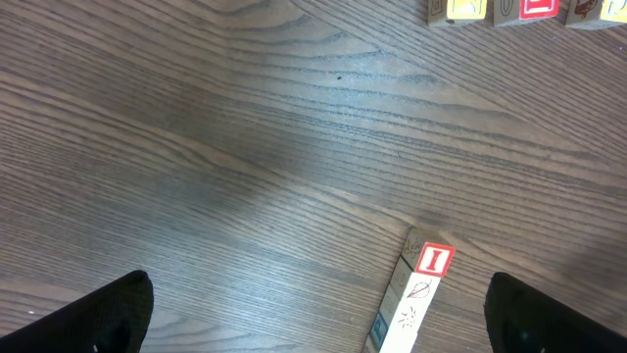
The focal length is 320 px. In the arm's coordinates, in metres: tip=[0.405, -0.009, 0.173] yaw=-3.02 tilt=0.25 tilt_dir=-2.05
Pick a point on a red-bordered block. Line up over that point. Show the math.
Red-bordered block: pixel (436, 255)
Where the gripper would land: (283, 165)
Gap right in the picture ≈ 0.130 m
Gap up in the picture ≈ -0.076 m
Picture right, in the arm's axes = (cos(yaw), sin(yaw)) = (cos(-3.02), sin(-3.02)) = (-0.993, -0.121)
Picture up, in the arm's axes = (-sin(yaw), cos(yaw)) = (0.121, -0.993)
Move = gap right × picture right + gap up × picture up = 0.130 × (-0.993, -0.121) + (-0.076) × (0.121, -0.993) = (-0.138, 0.060) m
New position = tip + move = (0.405, -0.009) + (-0.138, 0.060) = (0.267, 0.051) m
Length of the move = √((-0.138)² + 0.060²) = 0.150 m
Already lined up (within 0.02 m)? 0.150 ≥ 0.02, so no
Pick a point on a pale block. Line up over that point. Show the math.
Pale block: pixel (456, 14)
Where the gripper would land: (283, 165)
Gap right in the picture ≈ 0.123 m
Gap up in the picture ≈ 0.114 m
Picture right, in the arm's axes = (cos(yaw), sin(yaw)) = (cos(-3.02), sin(-3.02)) = (-0.993, -0.121)
Picture up, in the arm's axes = (-sin(yaw), cos(yaw)) = (0.121, -0.993)
Move = gap right × picture right + gap up × picture up = 0.123 × (-0.993, -0.121) + 0.114 × (0.121, -0.993) = (-0.108, -0.128) m
New position = tip + move = (0.405, -0.009) + (-0.108, -0.128) = (0.297, -0.137) m
Length of the move = √((-0.108)² + (-0.128)²) = 0.167 m
Already lined up (within 0.02 m)? 0.167 ≥ 0.02, so no
